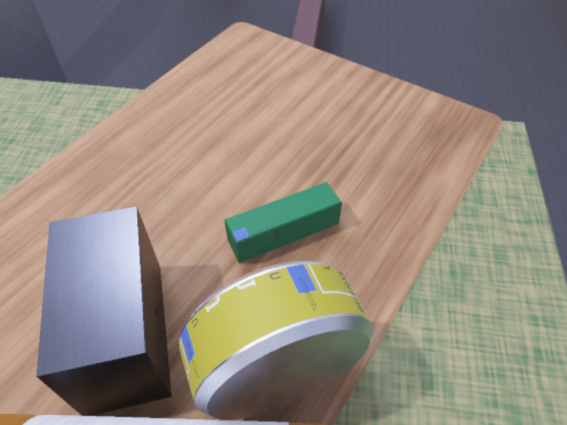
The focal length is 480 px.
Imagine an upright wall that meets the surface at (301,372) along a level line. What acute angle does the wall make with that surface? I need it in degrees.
About 0 degrees
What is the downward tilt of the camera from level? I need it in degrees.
About 52 degrees
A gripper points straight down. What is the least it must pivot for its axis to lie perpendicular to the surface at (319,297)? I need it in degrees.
About 25 degrees
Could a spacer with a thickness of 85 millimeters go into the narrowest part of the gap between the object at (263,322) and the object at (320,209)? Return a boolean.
False
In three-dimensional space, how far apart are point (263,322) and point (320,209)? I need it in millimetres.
About 124 millimeters
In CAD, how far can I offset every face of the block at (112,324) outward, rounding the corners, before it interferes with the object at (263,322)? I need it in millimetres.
About 12 millimeters
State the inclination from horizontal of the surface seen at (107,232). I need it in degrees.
About 0 degrees
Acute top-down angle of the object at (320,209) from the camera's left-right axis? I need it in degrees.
About 26 degrees
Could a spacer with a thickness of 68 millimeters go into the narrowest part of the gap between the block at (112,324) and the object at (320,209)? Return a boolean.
False
